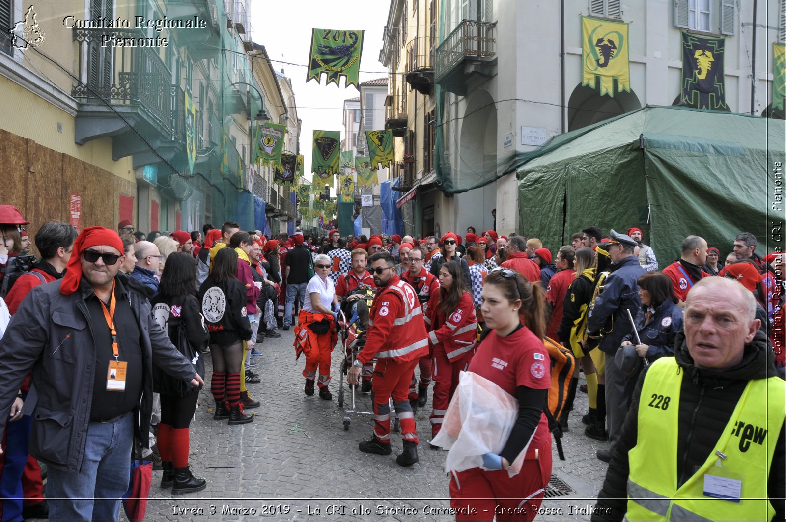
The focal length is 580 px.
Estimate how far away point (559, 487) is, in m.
4.863
